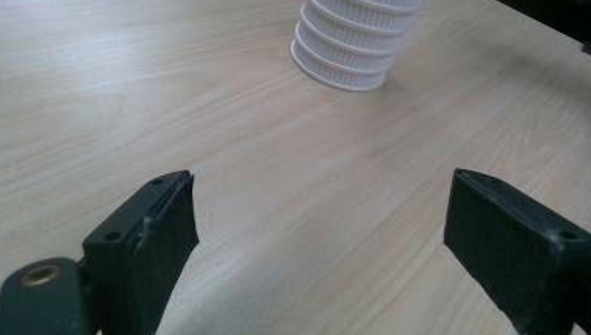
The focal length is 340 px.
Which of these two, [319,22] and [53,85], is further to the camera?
[319,22]

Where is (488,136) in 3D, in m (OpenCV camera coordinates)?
(0.145, -0.023, 0.257)

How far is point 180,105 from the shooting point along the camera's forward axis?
19.8cm

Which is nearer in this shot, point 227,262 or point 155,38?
point 227,262

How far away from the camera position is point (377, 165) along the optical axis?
0.206 metres

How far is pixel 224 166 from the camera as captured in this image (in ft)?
0.579

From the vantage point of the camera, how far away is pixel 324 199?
179mm

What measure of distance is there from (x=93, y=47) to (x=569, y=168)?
34.4 cm

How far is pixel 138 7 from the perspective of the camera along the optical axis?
257 millimetres

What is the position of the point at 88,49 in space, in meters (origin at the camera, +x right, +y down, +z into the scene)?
(-0.131, -0.075, 0.210)

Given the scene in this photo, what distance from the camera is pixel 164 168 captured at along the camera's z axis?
0.167m

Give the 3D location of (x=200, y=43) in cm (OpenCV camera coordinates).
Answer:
(-6.9, -9.1, 24.5)

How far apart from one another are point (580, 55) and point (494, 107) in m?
0.254

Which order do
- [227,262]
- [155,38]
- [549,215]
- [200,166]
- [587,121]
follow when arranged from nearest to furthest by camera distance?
[549,215], [227,262], [200,166], [155,38], [587,121]

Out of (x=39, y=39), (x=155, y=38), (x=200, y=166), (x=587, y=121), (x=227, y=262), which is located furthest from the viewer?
(x=587, y=121)

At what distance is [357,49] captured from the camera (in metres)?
0.224

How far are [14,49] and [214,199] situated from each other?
15.5 cm

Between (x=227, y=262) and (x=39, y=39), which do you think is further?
(x=39, y=39)

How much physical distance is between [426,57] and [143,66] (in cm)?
24.8

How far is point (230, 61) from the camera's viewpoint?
23.9 cm

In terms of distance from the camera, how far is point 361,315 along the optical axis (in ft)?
0.470

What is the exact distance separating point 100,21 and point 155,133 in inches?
4.60

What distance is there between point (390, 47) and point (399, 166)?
0.085m
